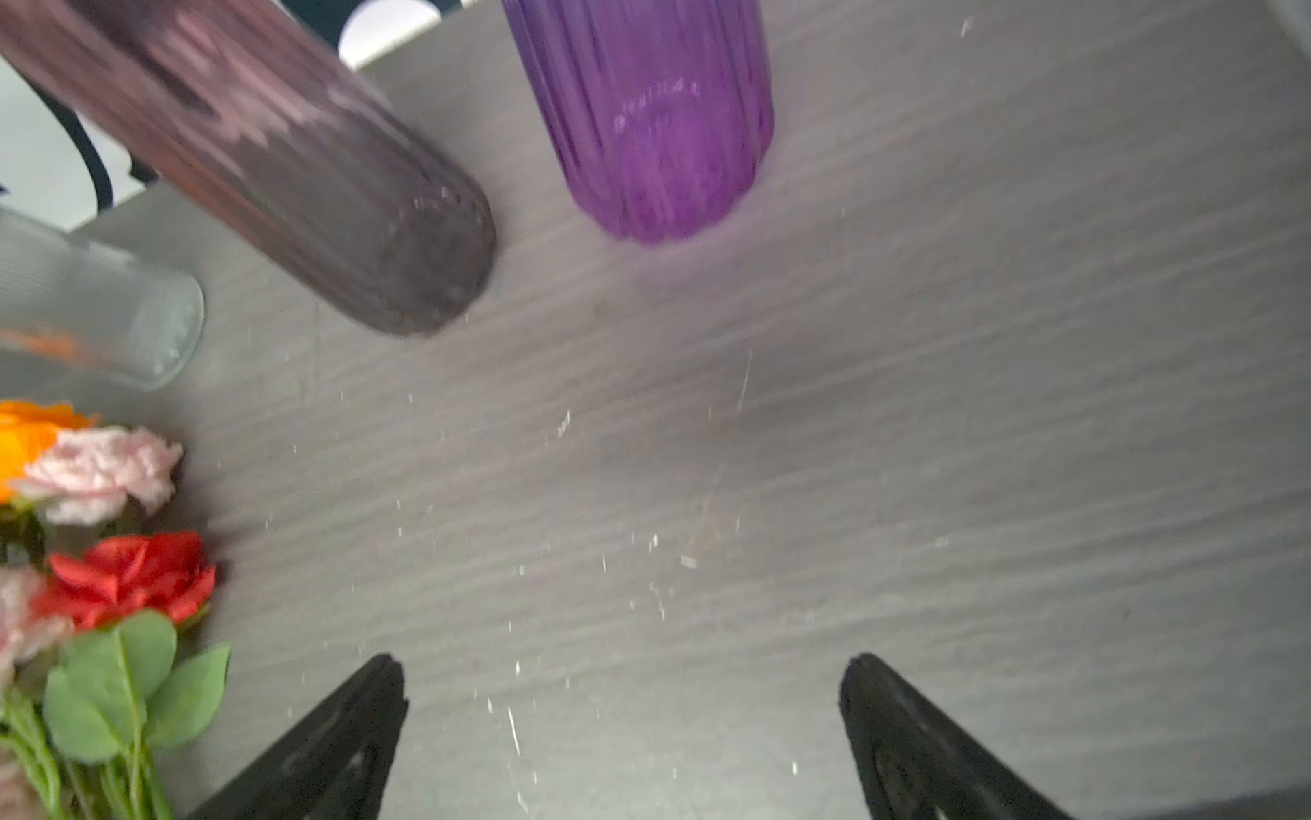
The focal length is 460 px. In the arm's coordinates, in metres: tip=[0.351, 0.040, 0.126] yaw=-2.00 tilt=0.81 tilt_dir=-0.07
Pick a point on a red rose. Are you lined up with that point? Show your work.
Red rose: at (134, 573)
Spot straight below the gripper: (714, 611)
Error right in the image ≈ -0.310 m
Error up in the image ≈ 0.013 m
Image right, in the arm's axes = (cos(yaw), sin(yaw)) = (cos(-2.00), sin(-2.00)) = (-0.416, -0.909)
Image up, in the arm's axes = (-sin(yaw), cos(yaw)) = (0.909, -0.416)
Move = error right × image right + error up × image up = -0.310 × (-0.416, -0.909) + 0.013 × (0.909, -0.416) = (0.141, 0.276) m
Goal = tip + move = (0.351, 0.040) + (0.141, 0.276) = (0.492, 0.316) m
Length of the move = √(0.141² + 0.276²) = 0.310 m
Lined up (within 0.02 m)? 0.310 ≥ 0.02, so no
